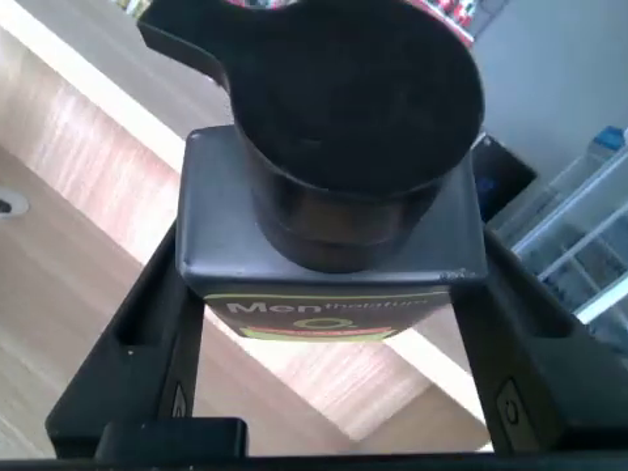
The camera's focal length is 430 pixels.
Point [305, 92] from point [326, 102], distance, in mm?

The distance of point [305, 92] from point [326, 102] is about 4 millimeters.

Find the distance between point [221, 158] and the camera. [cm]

The distance between the lens and point [221, 158] is 9.4 centimeters.

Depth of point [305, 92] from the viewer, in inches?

Looking through the camera, point [305, 92] is about 2.5 inches away.

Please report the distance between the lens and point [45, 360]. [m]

Looking through the camera, point [45, 360] is about 0.405 meters away.

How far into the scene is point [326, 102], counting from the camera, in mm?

Relative to the camera, point [326, 102] sits at a depth of 62 millimeters.

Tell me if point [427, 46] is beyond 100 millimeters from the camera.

No

